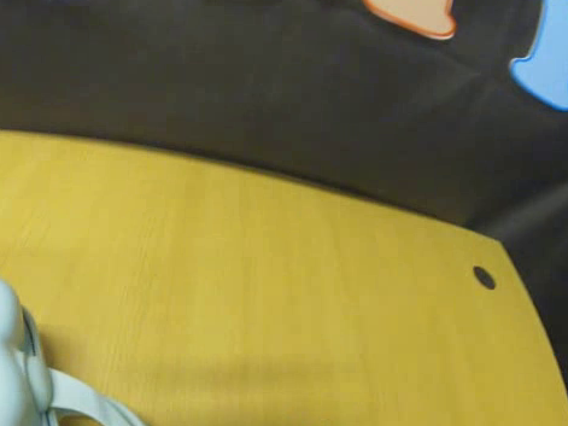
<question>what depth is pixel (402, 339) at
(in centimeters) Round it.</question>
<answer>44 cm</answer>
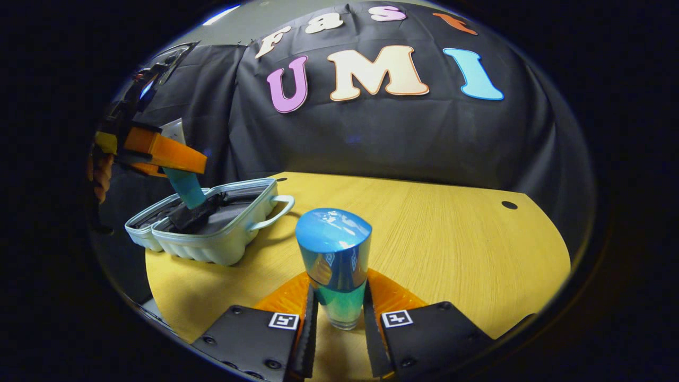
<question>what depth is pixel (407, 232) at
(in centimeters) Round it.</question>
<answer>29 cm</answer>
